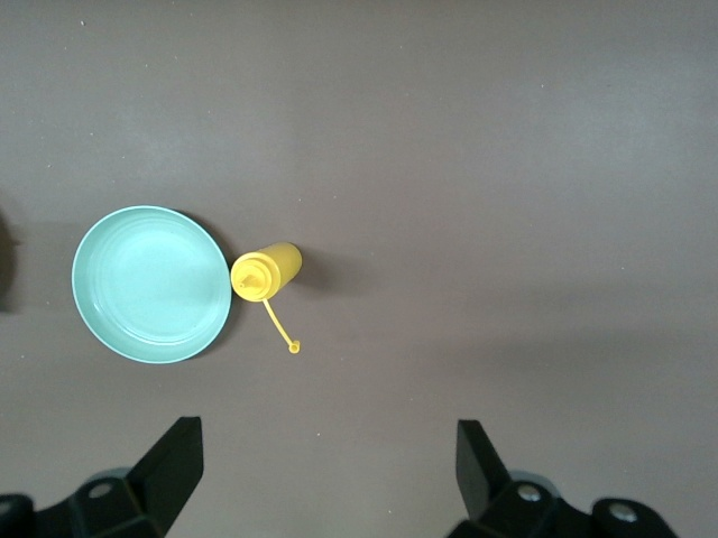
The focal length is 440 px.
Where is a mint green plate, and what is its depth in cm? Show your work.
Location: (150, 274)
Endpoints: (151, 206), (151, 362)
Size in the image = 362 − 206 = 156 px
True size ≈ 19.7 cm
Distance from the camera = focal length × true size / size in the image = 440 × 19.7 / 156 = 55.6 cm
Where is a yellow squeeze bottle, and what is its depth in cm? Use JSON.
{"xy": [263, 271], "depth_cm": 39.5}
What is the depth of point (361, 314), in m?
0.554
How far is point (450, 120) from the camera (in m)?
0.514
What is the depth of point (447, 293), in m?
0.547
